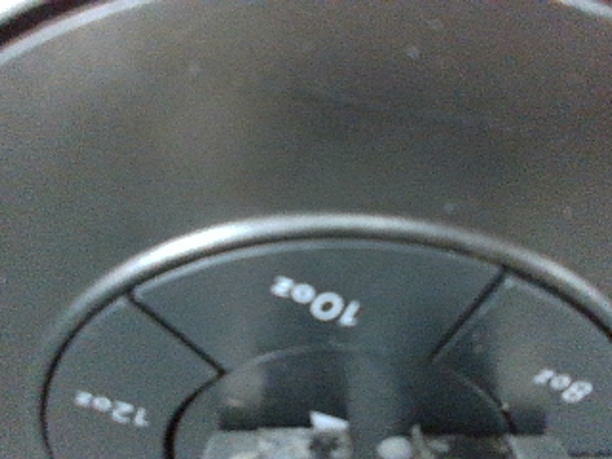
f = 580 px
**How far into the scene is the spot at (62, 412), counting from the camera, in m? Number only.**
0.062

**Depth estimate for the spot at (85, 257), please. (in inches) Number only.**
2.0

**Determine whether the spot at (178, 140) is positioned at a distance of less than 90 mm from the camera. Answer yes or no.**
yes

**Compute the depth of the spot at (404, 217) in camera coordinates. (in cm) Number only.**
4.7

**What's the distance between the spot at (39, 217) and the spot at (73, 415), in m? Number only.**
0.025

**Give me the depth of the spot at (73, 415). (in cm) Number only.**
6.3

